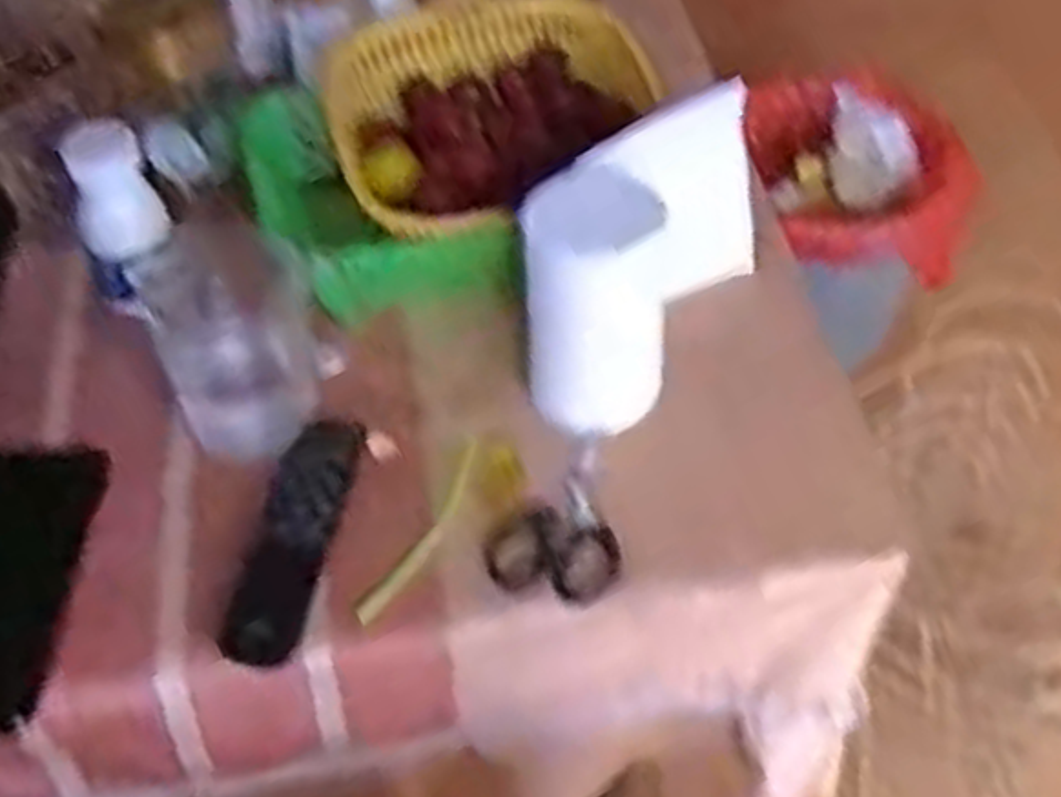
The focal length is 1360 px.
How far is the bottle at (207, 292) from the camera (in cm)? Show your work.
Opposite edges: (85, 121), (282, 457)
Physical span ≈ 21.8 cm
Apparent span = √((282 − 85)² + (457 − 121)²) = 389 px
Depth = focal length × physical span / apparent span = 1360 × 21.8 / 389 = 76.2 cm
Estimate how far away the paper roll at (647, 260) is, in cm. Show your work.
Opposite edges: (638, 119), (638, 426)
Physical span ≈ 17.3 cm
Apparent span = 426 − 119 = 307 px
Depth = focal length × physical span / apparent span = 1360 × 17.3 / 307 = 76.6 cm
